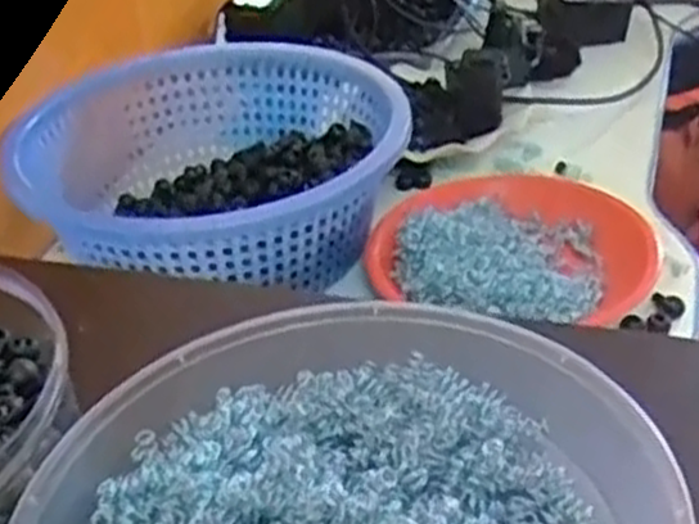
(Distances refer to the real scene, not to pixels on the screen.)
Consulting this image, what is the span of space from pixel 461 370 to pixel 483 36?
61.7 centimetres

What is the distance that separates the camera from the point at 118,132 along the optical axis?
81.3 cm

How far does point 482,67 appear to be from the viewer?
0.845 metres

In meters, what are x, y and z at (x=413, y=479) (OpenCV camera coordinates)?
(0.024, 0.082, 0.370)

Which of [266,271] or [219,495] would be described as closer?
[219,495]

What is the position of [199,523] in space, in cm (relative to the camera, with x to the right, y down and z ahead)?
(-5.4, 9.4, 35.4)

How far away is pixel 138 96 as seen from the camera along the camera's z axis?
0.809 metres

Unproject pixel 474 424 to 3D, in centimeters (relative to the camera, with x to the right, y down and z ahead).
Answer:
(5.1, 6.6, 40.0)

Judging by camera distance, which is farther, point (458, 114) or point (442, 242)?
point (458, 114)

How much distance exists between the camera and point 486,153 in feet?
2.739

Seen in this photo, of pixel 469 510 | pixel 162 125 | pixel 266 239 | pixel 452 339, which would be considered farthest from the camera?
pixel 162 125

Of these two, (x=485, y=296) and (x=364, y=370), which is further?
(x=485, y=296)

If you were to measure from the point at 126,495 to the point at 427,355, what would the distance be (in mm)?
142

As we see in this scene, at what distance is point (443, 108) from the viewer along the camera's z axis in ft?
2.817

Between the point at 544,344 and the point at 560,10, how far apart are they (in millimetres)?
739

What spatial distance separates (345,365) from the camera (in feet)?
1.470

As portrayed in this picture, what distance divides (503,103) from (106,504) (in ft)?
1.850

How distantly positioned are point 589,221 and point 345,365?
330mm

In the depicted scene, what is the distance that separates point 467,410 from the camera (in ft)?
1.339

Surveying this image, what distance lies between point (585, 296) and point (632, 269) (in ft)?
0.157

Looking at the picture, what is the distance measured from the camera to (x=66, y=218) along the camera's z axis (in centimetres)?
61.9

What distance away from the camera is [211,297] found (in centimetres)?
53.2

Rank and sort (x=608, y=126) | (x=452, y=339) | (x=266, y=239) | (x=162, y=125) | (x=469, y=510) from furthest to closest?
(x=608, y=126)
(x=162, y=125)
(x=266, y=239)
(x=452, y=339)
(x=469, y=510)
